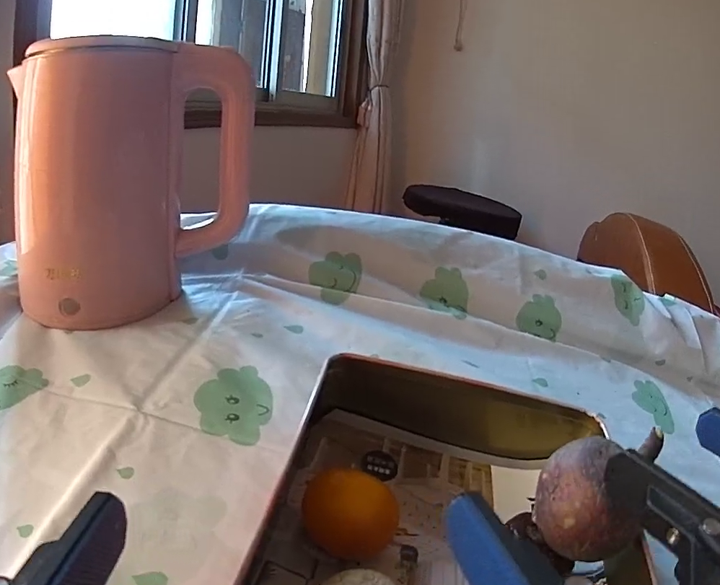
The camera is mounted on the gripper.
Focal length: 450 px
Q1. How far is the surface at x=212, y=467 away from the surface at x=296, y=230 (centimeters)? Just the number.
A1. 25.1

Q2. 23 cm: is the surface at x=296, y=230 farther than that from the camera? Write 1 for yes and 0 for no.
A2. 1

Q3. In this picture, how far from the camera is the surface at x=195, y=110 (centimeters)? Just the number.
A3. 123.2

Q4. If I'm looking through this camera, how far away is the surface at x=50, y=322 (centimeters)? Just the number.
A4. 26.6

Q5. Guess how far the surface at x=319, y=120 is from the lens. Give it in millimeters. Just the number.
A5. 1951

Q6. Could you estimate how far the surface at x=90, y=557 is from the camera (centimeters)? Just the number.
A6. 6.9

